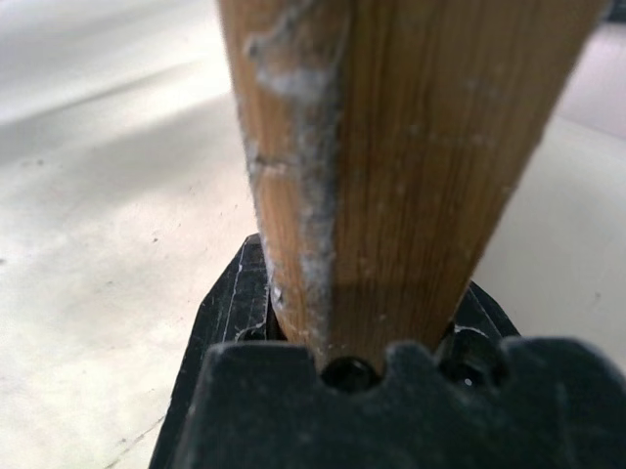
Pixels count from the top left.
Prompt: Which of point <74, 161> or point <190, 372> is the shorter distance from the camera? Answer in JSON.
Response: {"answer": "point <190, 372>"}

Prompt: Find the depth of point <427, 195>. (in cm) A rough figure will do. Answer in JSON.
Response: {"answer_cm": 6}

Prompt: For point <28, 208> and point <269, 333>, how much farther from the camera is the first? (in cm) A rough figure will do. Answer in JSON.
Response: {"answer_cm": 12}

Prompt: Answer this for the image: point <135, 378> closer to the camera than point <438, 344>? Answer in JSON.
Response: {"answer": false}

